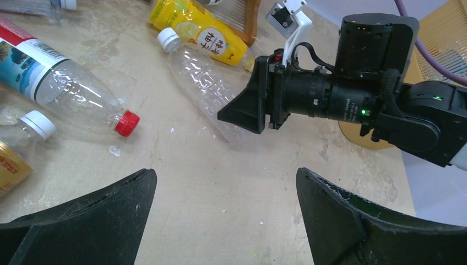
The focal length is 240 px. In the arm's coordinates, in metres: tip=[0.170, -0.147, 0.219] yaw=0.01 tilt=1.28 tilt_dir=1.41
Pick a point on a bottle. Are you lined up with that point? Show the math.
Bottle: pixel (39, 73)
Where the gripper would land if lowered straight down: (152, 204)
Offset right in the image ~ -0.145 m
Offset up in the image ~ 0.118 m
Image right, in the arm's axes = (cos(yaw), sin(yaw)) = (cos(0.01), sin(0.01)) = (1.000, 0.010)
Image up, in the arm's axes = (-sin(yaw), cos(yaw)) = (-0.010, 1.000)
Move = offset right * image right + offset up * image up = -0.145 * (1.000, 0.010) + 0.118 * (-0.010, 1.000) = (-0.146, 0.117) m
Goal = tip + move = (0.170, -0.147) + (-0.146, 0.117) = (0.024, -0.030) m
Distance to move = sqrt((-0.146)**2 + 0.117**2) = 0.187 m
Lined up (within 0.02 m)? 0.187 >= 0.02, so no
